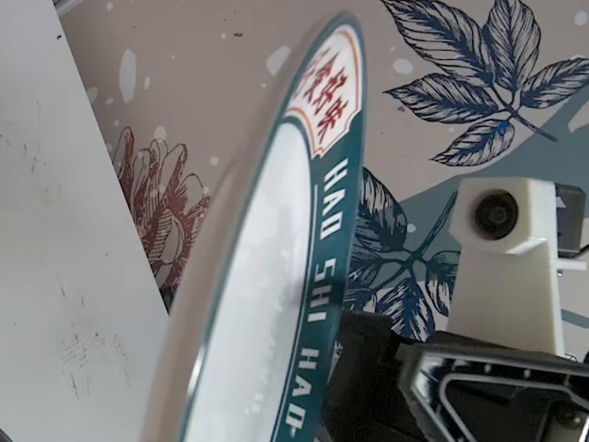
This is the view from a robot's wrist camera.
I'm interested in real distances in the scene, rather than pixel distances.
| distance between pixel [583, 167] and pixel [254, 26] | 37.5 centimeters |
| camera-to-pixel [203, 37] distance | 69.8 centimeters |
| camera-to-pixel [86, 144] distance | 60.2 centimeters |
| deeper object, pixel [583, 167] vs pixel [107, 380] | pixel [583, 167] |
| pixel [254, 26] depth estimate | 69.0 centimeters |
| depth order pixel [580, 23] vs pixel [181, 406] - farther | pixel [580, 23] |
